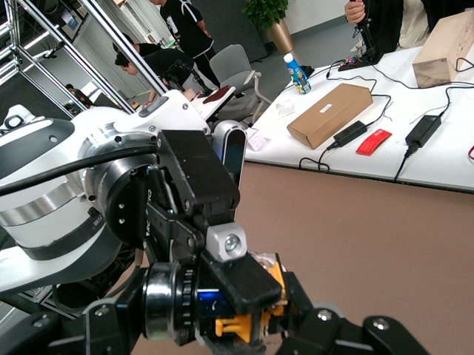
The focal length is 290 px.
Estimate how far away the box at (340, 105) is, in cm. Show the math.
True size ≈ 30.7 cm
Edges: (298, 139), (364, 87)
Size in pixels = √((364 - 298)² + (139 - 87)²) = 84 px
Depth = focal length · true size / size in pixels = 290 · 30.7 / 84 = 106.0 cm
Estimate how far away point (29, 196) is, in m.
0.219
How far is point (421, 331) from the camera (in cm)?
52.3
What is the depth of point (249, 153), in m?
1.322
